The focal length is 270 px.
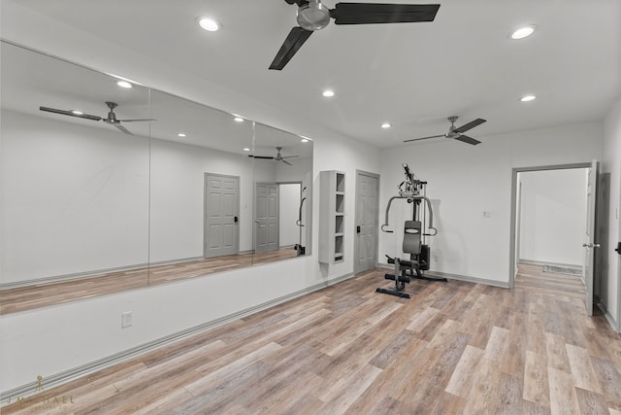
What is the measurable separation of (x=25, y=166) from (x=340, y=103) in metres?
3.23

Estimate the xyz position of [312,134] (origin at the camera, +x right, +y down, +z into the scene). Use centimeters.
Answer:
(4, -122, 455)

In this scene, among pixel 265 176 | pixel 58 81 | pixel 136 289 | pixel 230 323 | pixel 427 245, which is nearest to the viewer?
pixel 58 81

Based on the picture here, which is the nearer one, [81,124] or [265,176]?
[81,124]

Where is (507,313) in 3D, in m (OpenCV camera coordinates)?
(2.68, 1.44, 3.70)

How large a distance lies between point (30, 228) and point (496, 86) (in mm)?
4621

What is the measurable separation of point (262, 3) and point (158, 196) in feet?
6.52

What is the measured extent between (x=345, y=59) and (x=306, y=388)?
9.38ft

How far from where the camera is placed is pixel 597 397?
205cm

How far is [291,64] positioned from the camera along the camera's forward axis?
2674 millimetres

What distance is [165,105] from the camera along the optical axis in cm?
277

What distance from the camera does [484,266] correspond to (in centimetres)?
516

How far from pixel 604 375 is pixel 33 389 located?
4.53 meters

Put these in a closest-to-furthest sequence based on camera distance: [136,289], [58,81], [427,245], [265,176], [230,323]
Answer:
1. [58,81]
2. [136,289]
3. [230,323]
4. [265,176]
5. [427,245]

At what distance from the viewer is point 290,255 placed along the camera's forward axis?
418 cm

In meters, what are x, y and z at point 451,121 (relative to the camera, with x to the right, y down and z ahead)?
(2.19, -1.32, 4.22)

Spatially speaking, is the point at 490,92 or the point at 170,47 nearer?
the point at 170,47

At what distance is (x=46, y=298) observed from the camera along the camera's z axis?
210cm

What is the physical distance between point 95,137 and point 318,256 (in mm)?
3388

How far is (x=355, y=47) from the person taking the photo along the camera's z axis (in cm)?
237

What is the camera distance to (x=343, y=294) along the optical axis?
14.4 ft

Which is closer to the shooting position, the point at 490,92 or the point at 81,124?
the point at 81,124

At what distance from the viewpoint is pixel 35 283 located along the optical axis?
2.08m
